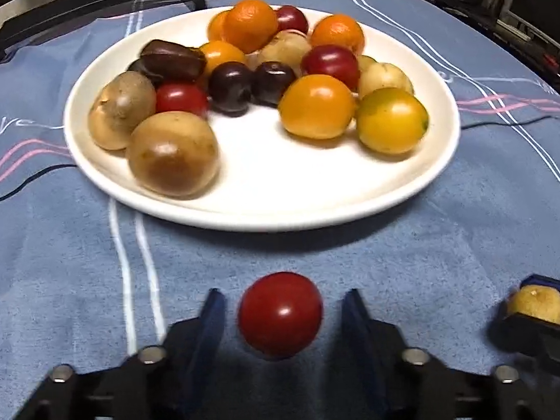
Q1. Which side of the yellow-brown fruit at pixel (x=536, y=304), right or left from the camera's view, is nearer to the red fruit at pixel (x=279, y=320) for a hand to reach in?
A. left
B. right
A1. A. left

Q2. Suppose the yellow-brown fruit at pixel (x=536, y=304) gets nudged to the right in the picture; would it end up more centred?
A. yes
B. no
A2. B. no

